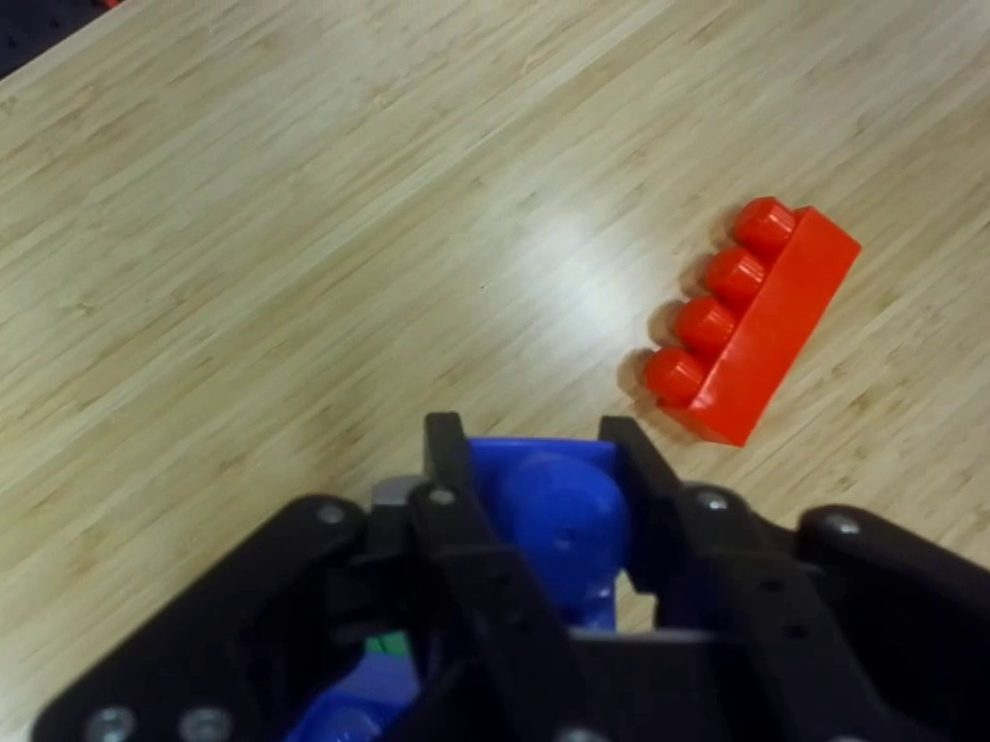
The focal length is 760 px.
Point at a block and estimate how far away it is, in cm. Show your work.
Location: (772, 279)
Endpoints: (710, 294), (800, 348)
Size in pixels = √((800 - 710)² + (348 - 294)²) = 105 px
Real size ≈ 5.2 cm
Depth = focal length × real size / size in pixels = 760 × 5.2 / 105 = 37.6 cm
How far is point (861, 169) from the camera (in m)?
0.431
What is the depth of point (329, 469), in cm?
37.9
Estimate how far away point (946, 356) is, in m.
0.444
